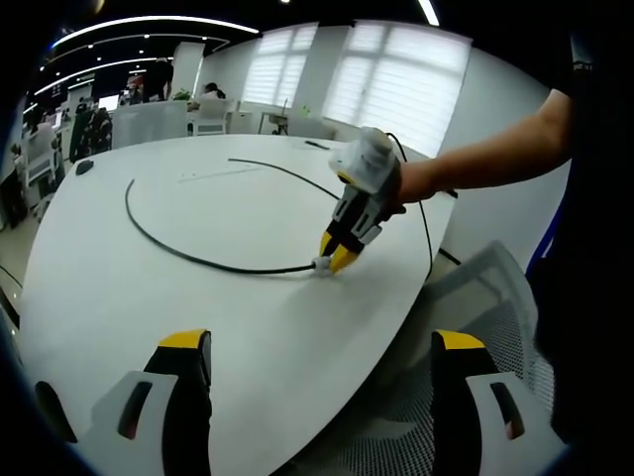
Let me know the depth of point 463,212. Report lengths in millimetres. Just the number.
1979
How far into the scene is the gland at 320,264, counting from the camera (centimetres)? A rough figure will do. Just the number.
31
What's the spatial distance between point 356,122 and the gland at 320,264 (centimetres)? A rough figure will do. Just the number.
277
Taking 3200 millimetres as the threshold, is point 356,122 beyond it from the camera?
no
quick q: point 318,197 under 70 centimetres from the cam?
yes
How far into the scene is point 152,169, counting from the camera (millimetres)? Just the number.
465
